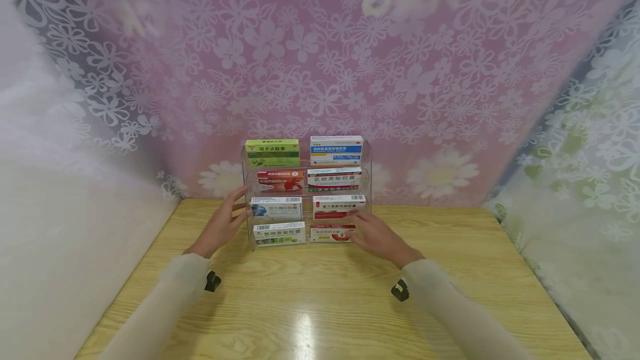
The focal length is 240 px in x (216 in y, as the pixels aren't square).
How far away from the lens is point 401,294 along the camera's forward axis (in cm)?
47.6

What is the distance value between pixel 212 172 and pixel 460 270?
28.88 inches

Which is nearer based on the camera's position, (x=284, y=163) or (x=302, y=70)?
(x=302, y=70)

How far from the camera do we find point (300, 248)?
0.65 m

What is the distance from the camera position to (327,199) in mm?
591

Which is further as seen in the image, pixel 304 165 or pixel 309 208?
pixel 309 208

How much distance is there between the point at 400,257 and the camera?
466 millimetres

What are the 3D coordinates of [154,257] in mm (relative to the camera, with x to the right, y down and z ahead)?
(-412, 222, 621)

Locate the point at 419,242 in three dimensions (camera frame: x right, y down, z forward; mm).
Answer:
(294, 193, 666)

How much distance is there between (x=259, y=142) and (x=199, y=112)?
0.15 meters

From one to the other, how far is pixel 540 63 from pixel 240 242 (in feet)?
2.62

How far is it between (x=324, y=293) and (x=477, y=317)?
11.77 inches

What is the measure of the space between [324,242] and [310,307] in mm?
179

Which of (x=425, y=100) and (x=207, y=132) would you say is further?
(x=207, y=132)

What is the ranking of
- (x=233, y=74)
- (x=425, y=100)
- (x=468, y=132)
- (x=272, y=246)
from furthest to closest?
(x=272, y=246) → (x=468, y=132) → (x=425, y=100) → (x=233, y=74)

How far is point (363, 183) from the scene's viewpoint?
64.7 cm

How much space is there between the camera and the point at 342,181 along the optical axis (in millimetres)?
606

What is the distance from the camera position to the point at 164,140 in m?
0.62

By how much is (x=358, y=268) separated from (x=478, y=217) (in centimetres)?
42.3

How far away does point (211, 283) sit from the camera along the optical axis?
0.47m

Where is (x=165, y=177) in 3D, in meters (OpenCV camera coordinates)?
(-0.430, -0.009, 0.696)

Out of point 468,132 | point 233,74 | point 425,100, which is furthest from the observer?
point 468,132

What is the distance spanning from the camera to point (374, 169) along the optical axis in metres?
0.68
